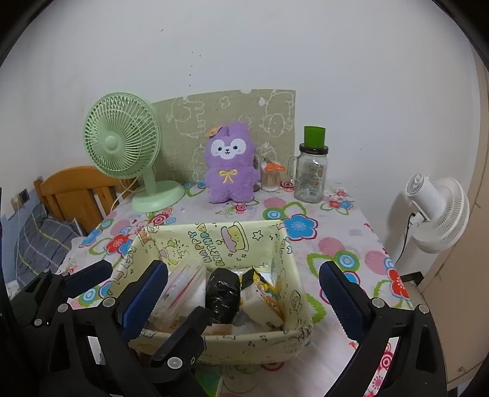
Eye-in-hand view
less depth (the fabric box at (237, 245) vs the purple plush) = fabric box
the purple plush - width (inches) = 4.7
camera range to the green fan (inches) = 12.6
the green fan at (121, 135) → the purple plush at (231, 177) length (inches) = 11.1
